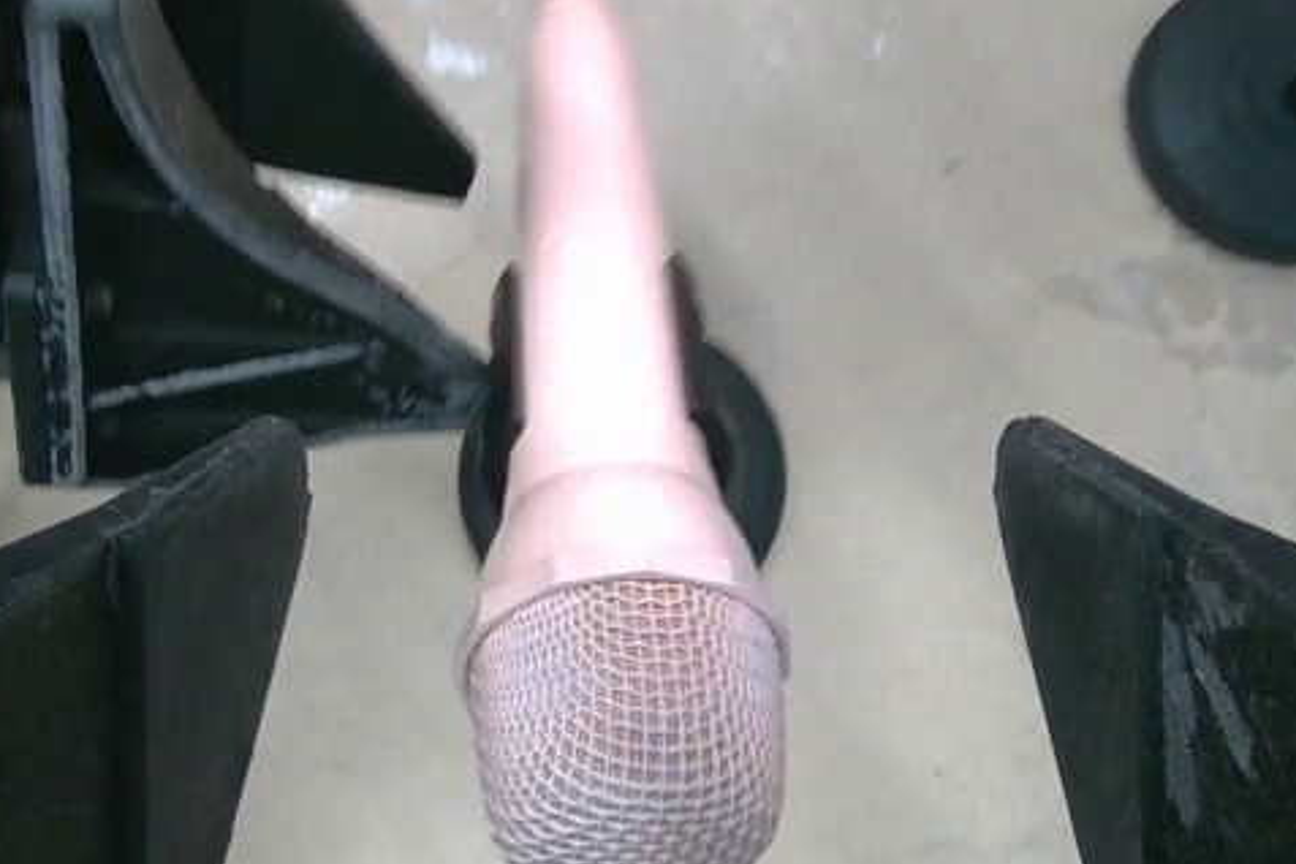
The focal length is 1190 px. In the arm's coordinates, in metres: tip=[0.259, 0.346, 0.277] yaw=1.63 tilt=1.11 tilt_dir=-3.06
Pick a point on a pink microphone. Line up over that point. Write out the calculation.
Pink microphone: pixel (620, 653)
Where the gripper would land: (662, 462)
Error right in the image ≈ -0.005 m
Error up in the image ≈ -0.027 m
Image right, in the arm's axes = (cos(yaw), sin(yaw)) = (cos(1.63), sin(1.63)) = (-0.059, 0.998)
Image up, in the arm's axes = (-sin(yaw), cos(yaw)) = (-0.998, -0.059)
Move = error right × image right + error up × image up = -0.005 × (-0.059, 0.998) + (-0.027) × (-0.998, -0.059) = (0.027, -0.003) m
Target = tip + move = (0.259, 0.346) + (0.027, -0.003) = (0.286, 0.343) m
Length of the move = √(0.027² + (-0.003)²) = 0.027 m
Lined up to begin with (within 0.02 m)? 0.027 ≥ 0.02, so no
